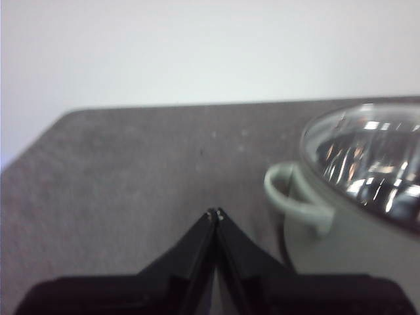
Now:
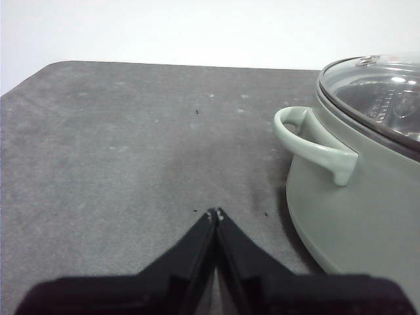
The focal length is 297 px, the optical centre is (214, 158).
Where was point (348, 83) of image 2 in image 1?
[327, 135]
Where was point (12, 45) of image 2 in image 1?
[29, 98]
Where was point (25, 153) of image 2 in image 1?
[51, 206]
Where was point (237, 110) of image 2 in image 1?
[238, 148]
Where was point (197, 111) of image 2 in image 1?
[201, 152]
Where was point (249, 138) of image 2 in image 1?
[249, 176]
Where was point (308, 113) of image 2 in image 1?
[293, 171]
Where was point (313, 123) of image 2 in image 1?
[297, 181]
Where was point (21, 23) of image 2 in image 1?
[37, 78]
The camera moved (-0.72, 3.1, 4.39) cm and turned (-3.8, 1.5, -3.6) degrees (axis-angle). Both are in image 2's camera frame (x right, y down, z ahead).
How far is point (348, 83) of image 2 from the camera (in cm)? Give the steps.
Same point in image 1: (327, 135)
Lens distortion: small
With the camera's turn undone = (327, 135) rotated by (3.8, -1.5, 3.6) degrees = (321, 122)
Shift in y = 122 - 83 = 39 px
Pixels from centre = 122 - 158 = -36 px
Depth = (focal length × move down - pixels from centre × move ahead) / shift = (297 × 3.1 - (-36) × 4.39) / 39 = (920.7 - (-158.04)) / 39 = 1078.74 / 39 = 27.7 cm
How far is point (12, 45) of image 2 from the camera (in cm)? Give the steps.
Same point in image 1: (29, 98)
Lens distortion: small
With the camera's turn undone = (29, 98) rotated by (3.8, -1.5, 3.6) degrees = (20, 64)
Shift in y = 64 - 45 = 19 px
Pixels from centre = 64 - 158 = -94 px
Depth = (focal length × move down - pixels from centre × move ahead) / shift = (297 × 3.1 - (-94) × 4.39) / 19 = (920.7 - (-412.66)) / 19 = 1333.36 / 19 = 70.2 cm
